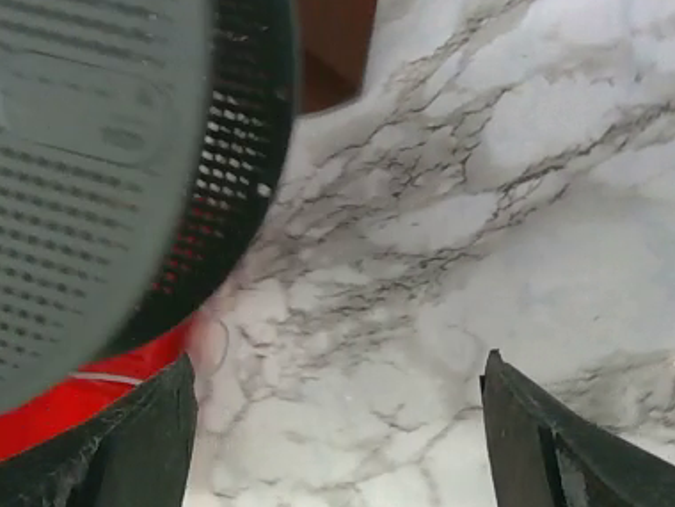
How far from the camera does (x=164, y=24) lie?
0.492 feet

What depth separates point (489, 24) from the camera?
36.2 cm

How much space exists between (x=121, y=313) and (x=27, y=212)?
3.2 cm

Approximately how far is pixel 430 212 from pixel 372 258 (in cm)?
4.2

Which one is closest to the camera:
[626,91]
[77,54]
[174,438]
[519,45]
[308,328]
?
[174,438]

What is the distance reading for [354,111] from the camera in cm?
40.9

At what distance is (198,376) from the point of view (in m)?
0.444

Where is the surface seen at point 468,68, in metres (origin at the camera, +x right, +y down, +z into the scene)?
(0.068, -0.096, 0.364)

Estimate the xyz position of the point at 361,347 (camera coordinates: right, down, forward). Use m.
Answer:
(0.013, 0.050, 0.367)

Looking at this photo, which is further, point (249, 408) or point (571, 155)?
point (249, 408)

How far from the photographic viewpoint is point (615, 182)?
0.299 metres

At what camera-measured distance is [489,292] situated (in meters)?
0.327

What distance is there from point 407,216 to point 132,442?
27.2cm

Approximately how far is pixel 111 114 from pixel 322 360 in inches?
9.71

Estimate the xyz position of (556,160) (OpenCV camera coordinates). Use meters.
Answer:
(0.101, -0.042, 0.320)

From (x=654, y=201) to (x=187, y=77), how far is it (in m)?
0.214

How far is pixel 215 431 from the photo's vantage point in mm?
424

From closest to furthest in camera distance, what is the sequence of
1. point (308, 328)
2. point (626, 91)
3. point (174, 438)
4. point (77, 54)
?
1. point (174, 438)
2. point (77, 54)
3. point (626, 91)
4. point (308, 328)

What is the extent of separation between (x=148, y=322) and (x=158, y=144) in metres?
0.049

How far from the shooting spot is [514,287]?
31.9cm

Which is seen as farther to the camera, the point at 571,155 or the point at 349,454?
the point at 349,454

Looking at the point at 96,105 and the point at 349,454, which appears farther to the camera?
the point at 349,454

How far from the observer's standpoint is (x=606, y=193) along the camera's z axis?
30.1 cm
